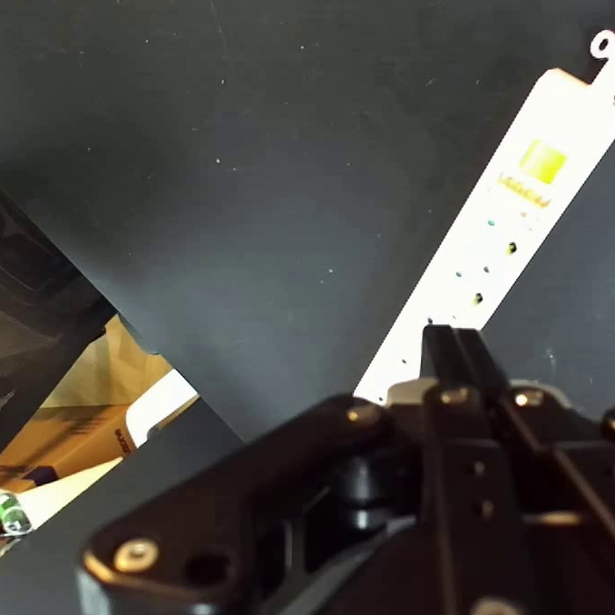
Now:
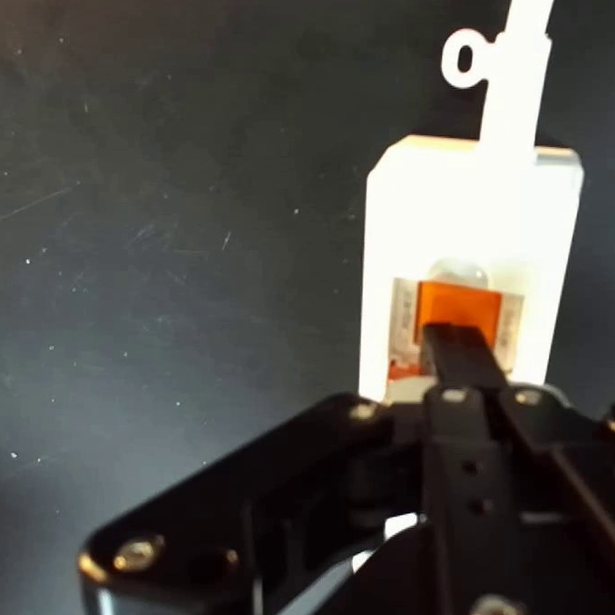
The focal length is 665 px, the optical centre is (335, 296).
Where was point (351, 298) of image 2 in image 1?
[482, 140]
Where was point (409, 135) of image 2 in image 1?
[559, 68]
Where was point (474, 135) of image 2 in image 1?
[589, 82]
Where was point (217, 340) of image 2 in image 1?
[393, 135]
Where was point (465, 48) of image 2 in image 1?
[605, 40]
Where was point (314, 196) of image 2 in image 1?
[491, 77]
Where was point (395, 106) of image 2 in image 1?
[556, 49]
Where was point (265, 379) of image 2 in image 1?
[409, 168]
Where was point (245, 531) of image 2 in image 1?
on the gripper
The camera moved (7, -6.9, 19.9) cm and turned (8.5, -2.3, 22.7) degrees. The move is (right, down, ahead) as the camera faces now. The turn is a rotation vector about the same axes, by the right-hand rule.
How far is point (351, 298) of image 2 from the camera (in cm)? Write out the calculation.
In image 1: (482, 140)
Lens distortion: small
Corrected for the turn = (482, 140) rotated by (-8.5, 2.3, -22.7) degrees = (454, 190)
Parallax in y = 190 − 298 = -108 px
Pixels from centre = 190 − 296 = -106 px
Depth = (focal length × move down − pixels from centre × move ahead) / parallax = (665 × (-6.9) − (-106) × 19.9) / (-108) = (-4588.5 − (-2109.4)) / (-108) = -2479.1 / (-108) = 23.0 cm
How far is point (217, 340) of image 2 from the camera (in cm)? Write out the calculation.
In image 1: (393, 135)
Lens distortion: small
Corrected for the turn = (393, 135) rotated by (-8.5, 2.3, -22.7) degrees = (371, 219)
Parallax in x = 371 − 217 = 154 px
Pixels from centre = 371 − 335 = 36 px
Depth = (focal length × move right − pixels from centre × move ahead) / parallax = (665 × 7 − 36 × 19.9) / 154 = (4655 − 716.4) / 154 = 3938.6 / 154 = 25.6 cm
